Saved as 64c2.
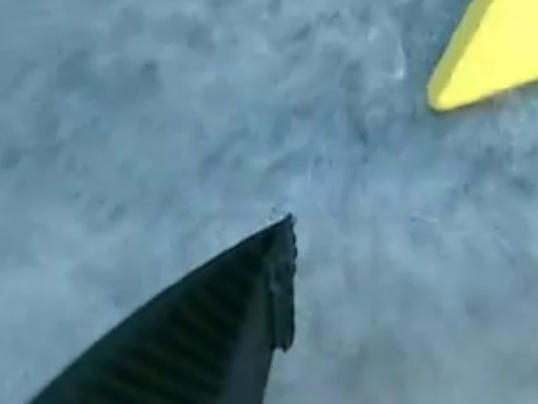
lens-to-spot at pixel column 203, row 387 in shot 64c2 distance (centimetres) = 9.6
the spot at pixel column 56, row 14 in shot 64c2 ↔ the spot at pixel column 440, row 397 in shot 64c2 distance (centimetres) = 9.9
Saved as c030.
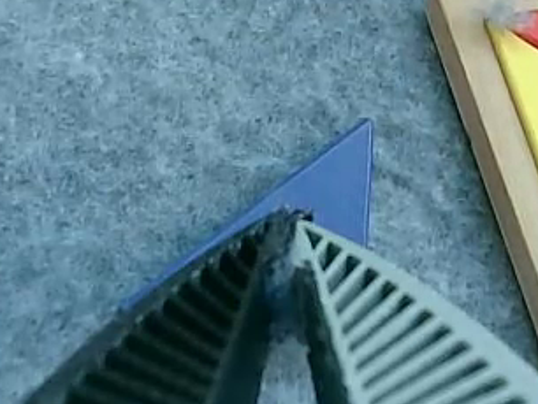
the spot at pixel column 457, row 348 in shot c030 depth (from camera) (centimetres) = 9.8
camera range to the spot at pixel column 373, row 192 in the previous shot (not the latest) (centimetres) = 13.0
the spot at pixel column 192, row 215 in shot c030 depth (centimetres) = 16.5
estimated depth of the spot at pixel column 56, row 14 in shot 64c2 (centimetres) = 11.5
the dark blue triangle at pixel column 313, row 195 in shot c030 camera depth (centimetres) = 16.4
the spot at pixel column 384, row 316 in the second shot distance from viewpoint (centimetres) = 10.4
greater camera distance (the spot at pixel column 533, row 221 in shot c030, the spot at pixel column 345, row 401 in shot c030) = spot at pixel column 533, row 221 in shot c030
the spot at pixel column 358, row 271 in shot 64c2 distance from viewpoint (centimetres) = 13.9
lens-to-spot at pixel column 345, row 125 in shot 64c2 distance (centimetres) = 12.3
